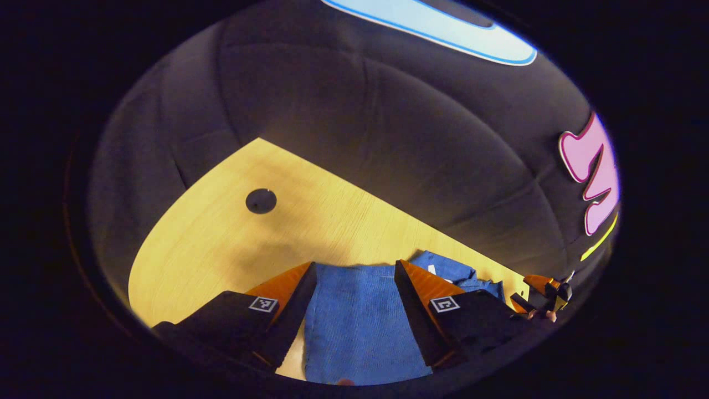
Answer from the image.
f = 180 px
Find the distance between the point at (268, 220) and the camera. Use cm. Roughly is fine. 35 centimetres
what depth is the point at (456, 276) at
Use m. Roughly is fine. 0.38 metres
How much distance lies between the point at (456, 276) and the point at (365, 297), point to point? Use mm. 271 millimetres
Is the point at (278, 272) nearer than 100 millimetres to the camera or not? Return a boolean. false
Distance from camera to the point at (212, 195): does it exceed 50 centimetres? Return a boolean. false
